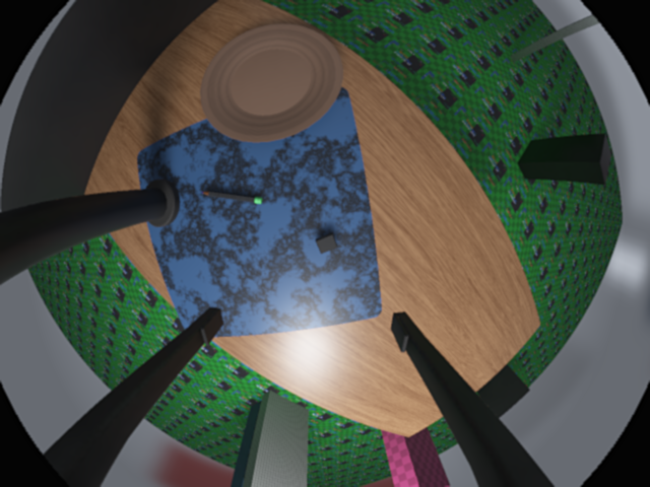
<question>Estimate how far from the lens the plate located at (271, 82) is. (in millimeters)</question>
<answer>289 millimeters.</answer>
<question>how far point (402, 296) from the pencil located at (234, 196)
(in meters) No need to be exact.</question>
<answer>0.35 meters.</answer>
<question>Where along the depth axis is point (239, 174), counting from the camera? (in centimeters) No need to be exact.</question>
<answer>33 centimeters.</answer>
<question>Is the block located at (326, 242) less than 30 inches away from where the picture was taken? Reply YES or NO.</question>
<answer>YES.</answer>
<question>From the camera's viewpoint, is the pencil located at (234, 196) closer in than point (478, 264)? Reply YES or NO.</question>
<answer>YES.</answer>
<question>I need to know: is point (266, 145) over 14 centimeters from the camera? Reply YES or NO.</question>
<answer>YES.</answer>
